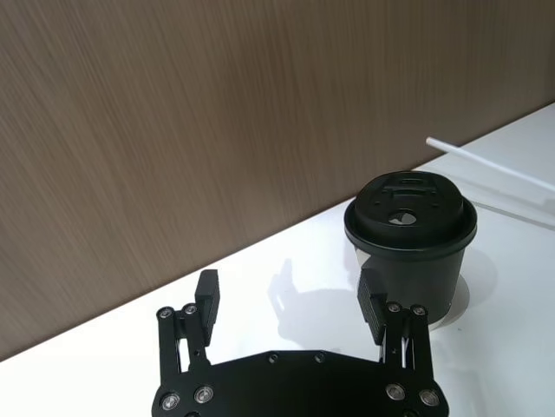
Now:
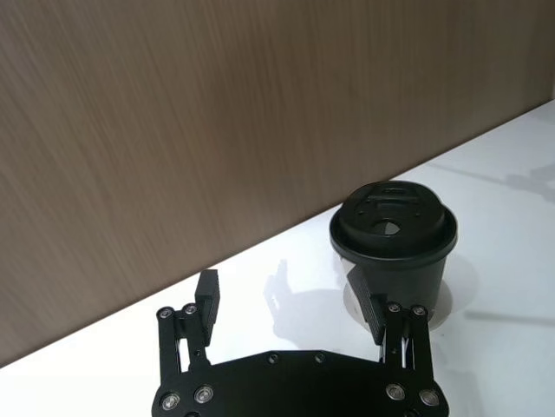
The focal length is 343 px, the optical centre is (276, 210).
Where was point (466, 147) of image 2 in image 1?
[485, 140]
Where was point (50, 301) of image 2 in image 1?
[66, 289]
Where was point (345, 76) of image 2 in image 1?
[361, 66]
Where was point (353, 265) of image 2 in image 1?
[368, 256]
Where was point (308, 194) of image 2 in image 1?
[321, 186]
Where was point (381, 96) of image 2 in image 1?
[398, 87]
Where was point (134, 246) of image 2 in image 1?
[148, 236]
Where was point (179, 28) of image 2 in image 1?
[194, 17]
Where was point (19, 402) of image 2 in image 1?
[37, 386]
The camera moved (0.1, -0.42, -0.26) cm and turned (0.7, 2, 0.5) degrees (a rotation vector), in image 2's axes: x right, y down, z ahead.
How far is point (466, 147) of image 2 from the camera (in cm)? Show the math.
Match in image 1: (485, 140)
Lens distortion: small
Corrected for the turn = (485, 140) rotated by (-0.7, -2, -0.5) degrees = (468, 144)
Disparity in y = 144 − 147 = -3 px, too small to triangulate
Estimated depth ≈ 54.2 cm
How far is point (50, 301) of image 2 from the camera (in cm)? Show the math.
Match in image 1: (66, 289)
Lens distortion: small
Corrected for the turn = (66, 289) rotated by (-0.7, -2, -0.5) degrees = (49, 297)
Disparity in y = 297 − 301 = -4 px, too small to triangulate
Estimated depth ≈ 33.9 cm
